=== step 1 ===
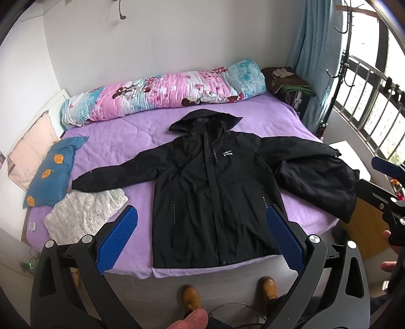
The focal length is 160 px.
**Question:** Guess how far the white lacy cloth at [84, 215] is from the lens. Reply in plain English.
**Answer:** The depth is 557 millimeters.

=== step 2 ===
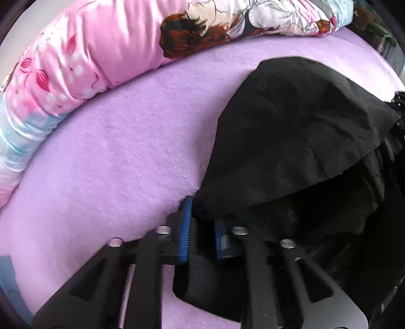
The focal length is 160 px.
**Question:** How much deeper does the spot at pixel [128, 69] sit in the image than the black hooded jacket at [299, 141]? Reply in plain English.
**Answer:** Just about 91 millimeters.

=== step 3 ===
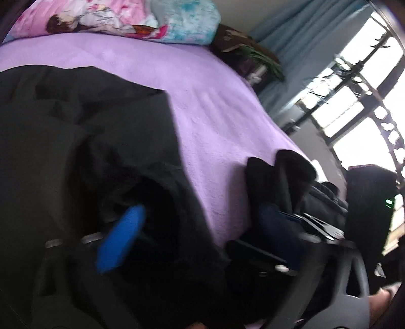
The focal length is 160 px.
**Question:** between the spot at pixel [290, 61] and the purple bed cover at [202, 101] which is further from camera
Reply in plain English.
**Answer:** The spot at pixel [290, 61] is the farther one.

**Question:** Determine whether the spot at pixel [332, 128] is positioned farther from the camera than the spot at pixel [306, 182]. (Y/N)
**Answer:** Y

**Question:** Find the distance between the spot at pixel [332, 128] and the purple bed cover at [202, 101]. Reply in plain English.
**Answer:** Estimated: 967 millimeters.

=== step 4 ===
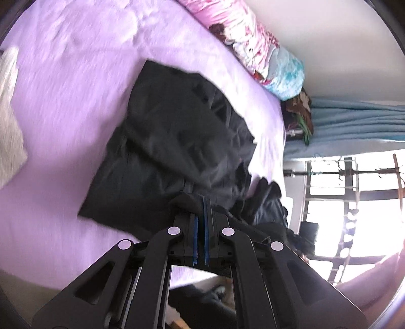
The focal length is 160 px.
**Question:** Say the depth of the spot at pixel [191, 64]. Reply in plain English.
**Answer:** About 473 millimeters.

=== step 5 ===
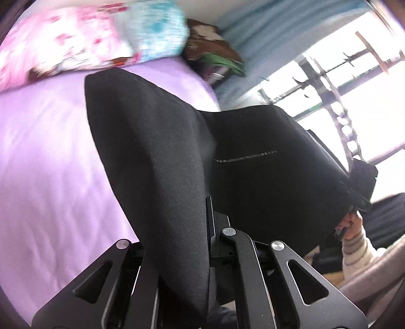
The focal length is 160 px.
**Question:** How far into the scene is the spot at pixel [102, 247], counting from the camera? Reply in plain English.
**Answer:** Close to 303 millimeters.

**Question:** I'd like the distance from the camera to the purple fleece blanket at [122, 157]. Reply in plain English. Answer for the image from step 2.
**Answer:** The camera is 170 millimeters from the purple fleece blanket at [122, 157].

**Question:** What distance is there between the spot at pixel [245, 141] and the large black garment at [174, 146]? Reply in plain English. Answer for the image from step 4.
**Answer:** I'd say 347 millimeters.

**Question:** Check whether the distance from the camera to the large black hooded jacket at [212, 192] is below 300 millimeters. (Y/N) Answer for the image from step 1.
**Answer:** N

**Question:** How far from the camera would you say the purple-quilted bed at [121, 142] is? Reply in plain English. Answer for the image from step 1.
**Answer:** About 979 millimeters.

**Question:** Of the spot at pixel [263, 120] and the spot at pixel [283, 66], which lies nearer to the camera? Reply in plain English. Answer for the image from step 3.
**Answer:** It's the spot at pixel [263, 120].

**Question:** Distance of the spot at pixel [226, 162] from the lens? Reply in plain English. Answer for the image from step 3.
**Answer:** About 274 millimeters.

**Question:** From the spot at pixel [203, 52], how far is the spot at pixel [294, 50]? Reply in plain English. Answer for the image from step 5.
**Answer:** I'd say 572 millimeters.

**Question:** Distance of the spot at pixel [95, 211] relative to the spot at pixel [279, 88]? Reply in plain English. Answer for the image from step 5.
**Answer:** Straight line: 1325 millimeters.

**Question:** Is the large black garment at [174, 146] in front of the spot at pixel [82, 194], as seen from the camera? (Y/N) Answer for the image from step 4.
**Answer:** N

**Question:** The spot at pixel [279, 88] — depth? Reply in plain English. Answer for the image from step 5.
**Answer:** Around 1004 millimeters.

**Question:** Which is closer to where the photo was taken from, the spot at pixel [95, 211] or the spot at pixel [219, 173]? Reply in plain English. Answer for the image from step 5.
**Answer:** That would be the spot at pixel [219, 173].

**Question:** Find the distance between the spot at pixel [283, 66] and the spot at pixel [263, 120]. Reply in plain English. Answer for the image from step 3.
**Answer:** Approximately 670 millimeters.

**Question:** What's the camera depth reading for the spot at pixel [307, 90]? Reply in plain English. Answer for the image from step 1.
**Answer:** 1019 millimeters, roughly.

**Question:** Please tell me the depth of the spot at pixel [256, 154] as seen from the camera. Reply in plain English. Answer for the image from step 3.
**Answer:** It's about 334 millimeters away.

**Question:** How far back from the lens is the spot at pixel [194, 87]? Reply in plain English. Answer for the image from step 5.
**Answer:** The depth is 734 millimeters.

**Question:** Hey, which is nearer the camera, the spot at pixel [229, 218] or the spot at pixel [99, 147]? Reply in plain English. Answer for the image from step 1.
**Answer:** The spot at pixel [229, 218] is the nearer one.

